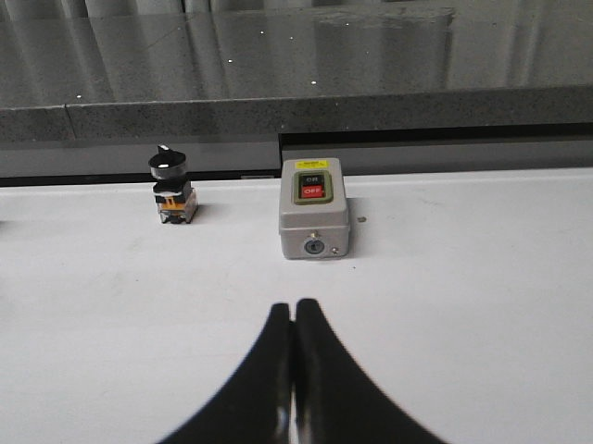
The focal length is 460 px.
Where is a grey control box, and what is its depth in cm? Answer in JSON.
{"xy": [313, 205], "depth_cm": 37.4}
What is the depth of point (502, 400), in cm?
26.9
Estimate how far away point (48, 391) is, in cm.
29.5
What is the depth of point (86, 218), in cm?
47.5
